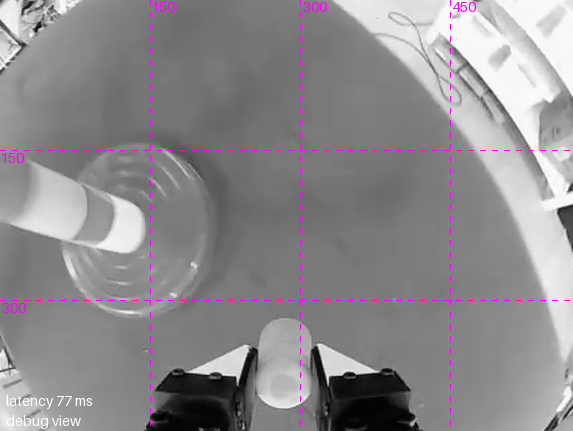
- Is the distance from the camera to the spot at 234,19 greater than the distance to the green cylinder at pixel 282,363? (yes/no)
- yes
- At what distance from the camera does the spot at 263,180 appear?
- ~0.275 m
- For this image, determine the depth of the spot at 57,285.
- ~0.246 m
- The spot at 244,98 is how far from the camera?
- ~0.288 m
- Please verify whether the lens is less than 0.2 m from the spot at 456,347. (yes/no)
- no
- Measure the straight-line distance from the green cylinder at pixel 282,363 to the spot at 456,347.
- ~0.267 m
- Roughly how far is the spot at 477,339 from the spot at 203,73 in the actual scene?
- ~0.448 m
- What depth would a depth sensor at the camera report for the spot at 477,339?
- ~0.257 m
